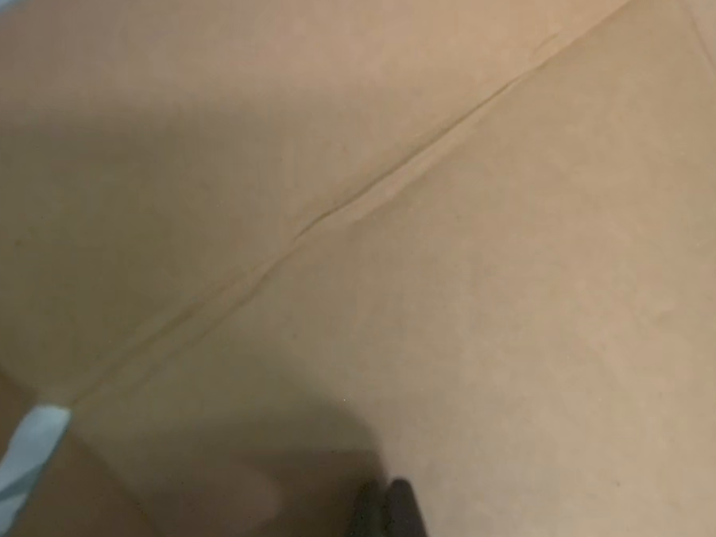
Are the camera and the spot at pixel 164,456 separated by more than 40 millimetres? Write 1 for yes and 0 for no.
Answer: 1
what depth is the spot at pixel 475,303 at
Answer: 106 millimetres.
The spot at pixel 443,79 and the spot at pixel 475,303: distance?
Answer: 42 millimetres.
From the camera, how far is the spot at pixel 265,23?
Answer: 92 millimetres.
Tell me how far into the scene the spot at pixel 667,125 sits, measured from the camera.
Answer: 115 millimetres.
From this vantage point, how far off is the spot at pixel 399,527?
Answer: 84 millimetres.
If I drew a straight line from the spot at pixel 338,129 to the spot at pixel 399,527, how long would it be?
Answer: 62 millimetres.
